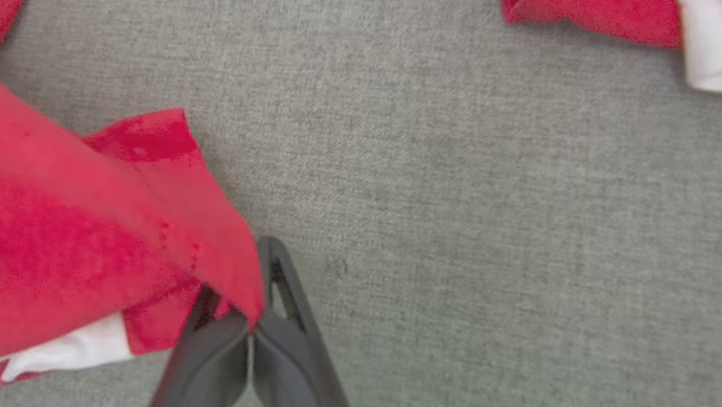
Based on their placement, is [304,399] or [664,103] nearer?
[304,399]

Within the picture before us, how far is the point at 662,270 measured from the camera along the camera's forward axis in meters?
0.125

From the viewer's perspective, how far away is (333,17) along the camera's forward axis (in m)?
0.147

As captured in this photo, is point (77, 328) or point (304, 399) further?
point (77, 328)

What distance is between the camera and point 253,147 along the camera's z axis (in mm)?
141

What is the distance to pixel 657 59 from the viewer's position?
140 mm

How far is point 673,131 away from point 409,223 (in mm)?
63

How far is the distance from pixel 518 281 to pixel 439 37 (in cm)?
6.5

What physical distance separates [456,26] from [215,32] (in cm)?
6.8

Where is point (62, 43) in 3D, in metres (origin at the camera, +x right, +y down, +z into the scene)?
(-0.100, -0.054, 0.159)

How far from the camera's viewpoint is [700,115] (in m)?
0.134

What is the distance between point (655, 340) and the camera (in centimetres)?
12.1

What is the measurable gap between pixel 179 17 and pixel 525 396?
0.460ft

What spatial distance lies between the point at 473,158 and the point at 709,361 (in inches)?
2.51

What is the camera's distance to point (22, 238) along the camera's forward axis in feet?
0.401

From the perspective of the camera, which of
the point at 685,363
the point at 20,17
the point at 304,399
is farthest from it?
the point at 20,17

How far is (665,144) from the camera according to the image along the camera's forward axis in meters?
0.132

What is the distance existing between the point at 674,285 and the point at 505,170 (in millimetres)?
42

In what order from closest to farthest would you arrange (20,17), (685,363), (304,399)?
1. (304,399)
2. (685,363)
3. (20,17)

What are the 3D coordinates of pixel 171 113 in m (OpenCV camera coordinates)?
(-0.054, -0.026, 0.141)

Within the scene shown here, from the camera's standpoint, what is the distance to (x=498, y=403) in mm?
119

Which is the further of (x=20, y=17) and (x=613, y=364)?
(x=20, y=17)

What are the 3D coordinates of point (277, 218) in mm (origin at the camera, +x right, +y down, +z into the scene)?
(-22, 4, 135)
